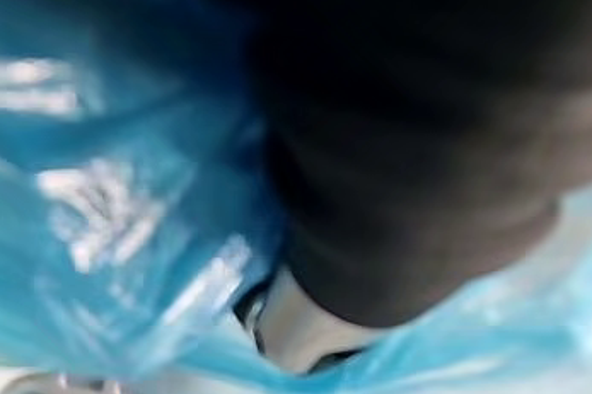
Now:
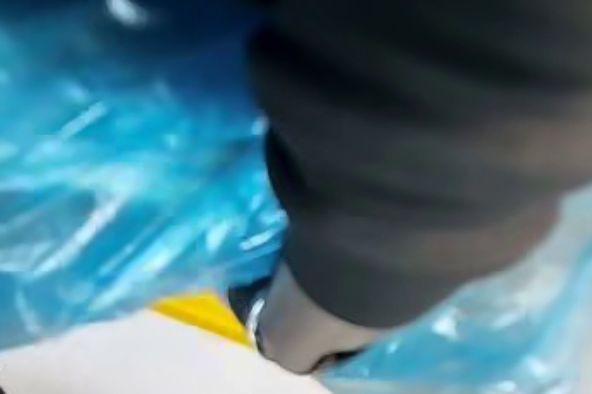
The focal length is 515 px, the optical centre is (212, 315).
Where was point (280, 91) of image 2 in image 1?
on the gripper
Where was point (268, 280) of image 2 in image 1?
on the gripper
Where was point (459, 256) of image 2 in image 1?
on the gripper
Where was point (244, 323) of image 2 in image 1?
on the gripper
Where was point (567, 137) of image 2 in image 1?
on the gripper
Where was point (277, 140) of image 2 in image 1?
on the gripper
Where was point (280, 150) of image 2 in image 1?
on the gripper
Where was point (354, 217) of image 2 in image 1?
on the gripper
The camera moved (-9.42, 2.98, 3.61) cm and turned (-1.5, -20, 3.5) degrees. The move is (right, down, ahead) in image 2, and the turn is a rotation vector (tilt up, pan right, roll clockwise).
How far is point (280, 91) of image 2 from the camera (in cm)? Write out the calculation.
In image 1: it moves with the camera, so can't triangulate
Depth ≈ 5.6 cm
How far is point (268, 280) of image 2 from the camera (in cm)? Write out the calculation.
In image 1: it moves with the camera, so can't triangulate
Depth ≈ 10.1 cm
